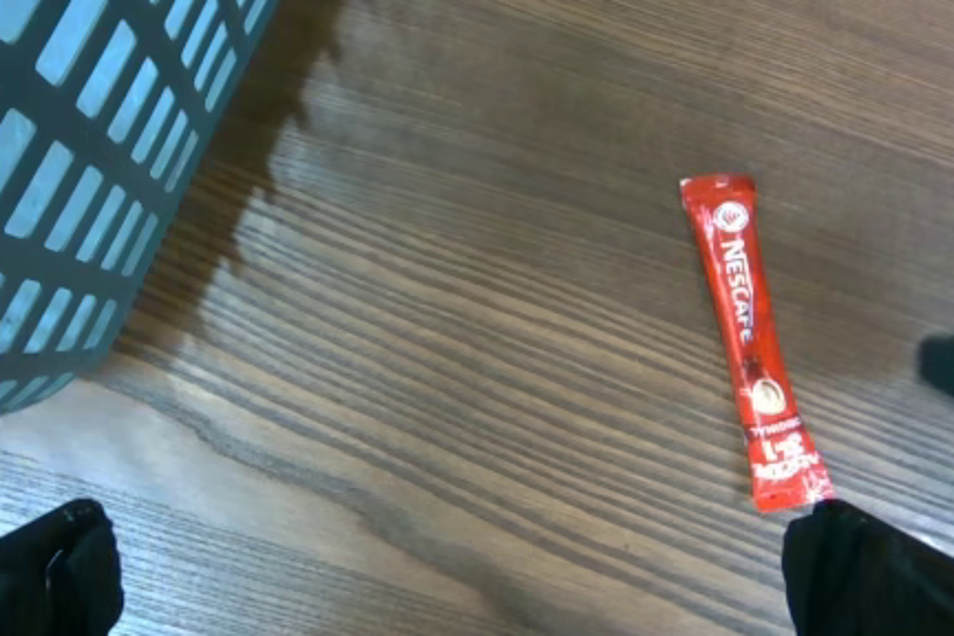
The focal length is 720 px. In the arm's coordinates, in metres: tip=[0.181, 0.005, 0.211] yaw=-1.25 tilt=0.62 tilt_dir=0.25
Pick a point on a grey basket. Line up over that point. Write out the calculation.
Grey basket: at (7, 27)
Going straight down, the gripper lands at: (435, 441)
Error right in the picture ≈ -0.093 m
Error up in the picture ≈ 0.094 m
Picture right, in the arm's axes = (cos(yaw), sin(yaw)) = (cos(-1.25), sin(-1.25)) = (0.315, -0.949)
Picture up, in the arm's axes = (-sin(yaw), cos(yaw)) = (0.949, 0.315)
Move = error right × picture right + error up × picture up = -0.093 × (0.315, -0.949) + 0.094 × (0.949, 0.315) = (0.060, 0.118) m
New position = tip + move = (0.181, 0.005) + (0.060, 0.118) = (0.241, 0.123) m
Length of the move = √(0.060² + 0.118²) = 0.132 m
Already lined up (within 0.02 m)? 0.132 ≥ 0.02, so no
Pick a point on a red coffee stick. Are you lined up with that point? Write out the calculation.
Red coffee stick: at (718, 195)
Going straight down, the gripper lands at: (435, 441)
Error right in the picture ≈ 0.130 m
Error up in the picture ≈ 0.113 m
Picture right, in the arm's axes = (cos(yaw), sin(yaw)) = (cos(-1.25), sin(-1.25)) = (0.315, -0.949)
Picture up, in the arm's axes = (-sin(yaw), cos(yaw)) = (0.949, 0.315)
Move = error right × picture right + error up × picture up = 0.130 × (0.315, -0.949) + 0.113 × (0.949, 0.315) = (0.148, -0.088) m
New position = tip + move = (0.181, 0.005) + (0.148, -0.088) = (0.329, -0.083) m
Length of the move = √(0.148² + (-0.088)²) = 0.172 m
Lined up (within 0.02 m)? 0.172 ≥ 0.02, so no
